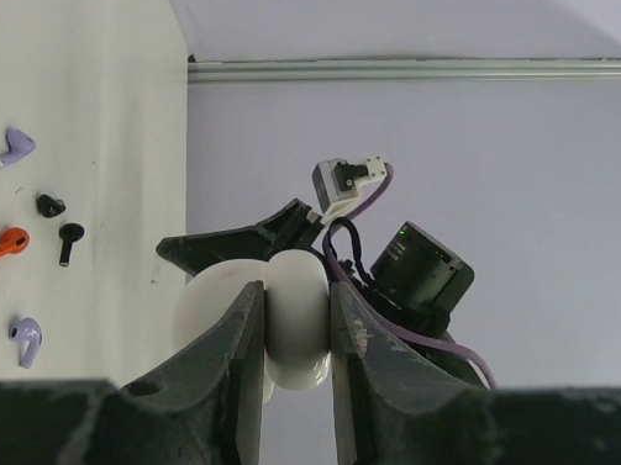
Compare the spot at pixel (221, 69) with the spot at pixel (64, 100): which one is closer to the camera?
The spot at pixel (64, 100)
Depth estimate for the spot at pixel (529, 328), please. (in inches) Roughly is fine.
Roughly 34 in
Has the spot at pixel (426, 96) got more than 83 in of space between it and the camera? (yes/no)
No
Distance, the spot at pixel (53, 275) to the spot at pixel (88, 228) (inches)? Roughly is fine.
Roughly 3 in
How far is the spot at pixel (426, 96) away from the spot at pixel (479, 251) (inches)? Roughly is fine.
Roughly 12 in
